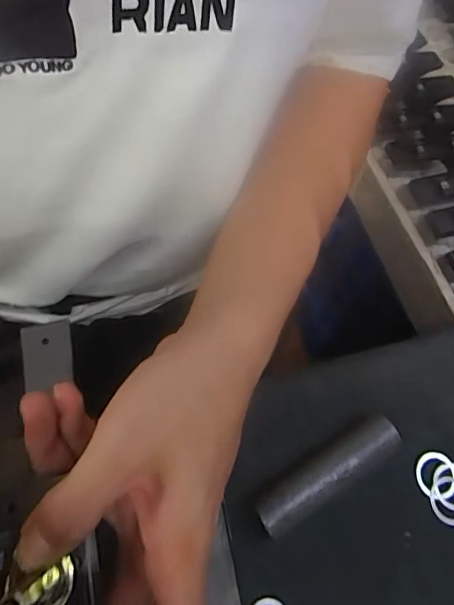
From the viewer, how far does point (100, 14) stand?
18.2 cm

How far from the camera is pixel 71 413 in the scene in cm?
23.2

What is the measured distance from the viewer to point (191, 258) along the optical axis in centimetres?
38.1

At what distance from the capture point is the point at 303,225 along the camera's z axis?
27.9 cm

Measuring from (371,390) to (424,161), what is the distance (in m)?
0.417

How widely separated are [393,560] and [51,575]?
0.187 metres

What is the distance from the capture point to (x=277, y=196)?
0.282 metres

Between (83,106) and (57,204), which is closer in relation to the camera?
(83,106)

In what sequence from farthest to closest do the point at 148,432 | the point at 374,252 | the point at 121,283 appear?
the point at 374,252, the point at 121,283, the point at 148,432

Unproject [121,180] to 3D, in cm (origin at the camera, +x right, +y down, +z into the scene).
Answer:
(-5.9, -6.8, 26.8)

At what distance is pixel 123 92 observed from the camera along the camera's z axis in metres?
0.213

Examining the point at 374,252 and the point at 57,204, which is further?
the point at 374,252

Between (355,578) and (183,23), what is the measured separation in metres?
0.304

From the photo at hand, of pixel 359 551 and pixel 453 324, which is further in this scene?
pixel 453 324

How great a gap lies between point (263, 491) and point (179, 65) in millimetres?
228

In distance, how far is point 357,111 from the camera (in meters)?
0.317

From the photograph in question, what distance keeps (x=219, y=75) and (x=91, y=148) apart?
0.074 metres

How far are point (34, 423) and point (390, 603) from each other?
0.219 metres

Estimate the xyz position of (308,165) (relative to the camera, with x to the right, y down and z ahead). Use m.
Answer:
(0.051, -0.085, 0.295)

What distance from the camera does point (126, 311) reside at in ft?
1.502

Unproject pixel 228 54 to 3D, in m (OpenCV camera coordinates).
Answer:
(0.001, -0.114, 0.212)

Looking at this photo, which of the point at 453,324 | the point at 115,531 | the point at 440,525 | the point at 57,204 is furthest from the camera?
the point at 453,324

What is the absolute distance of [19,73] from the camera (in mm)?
190
